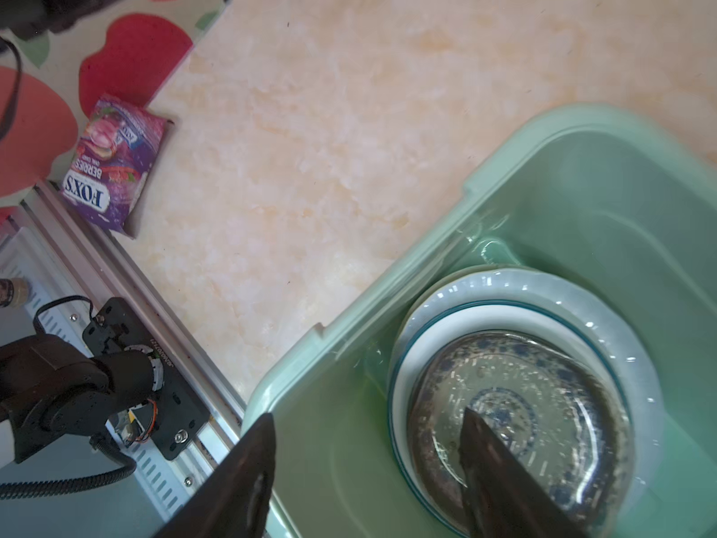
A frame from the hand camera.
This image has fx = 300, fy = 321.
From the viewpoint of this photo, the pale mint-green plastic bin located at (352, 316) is 14.9 centimetres away.
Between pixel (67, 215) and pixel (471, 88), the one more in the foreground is pixel (471, 88).
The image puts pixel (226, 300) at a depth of 36.8 centimetres.
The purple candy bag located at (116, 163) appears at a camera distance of 37.9 centimetres.
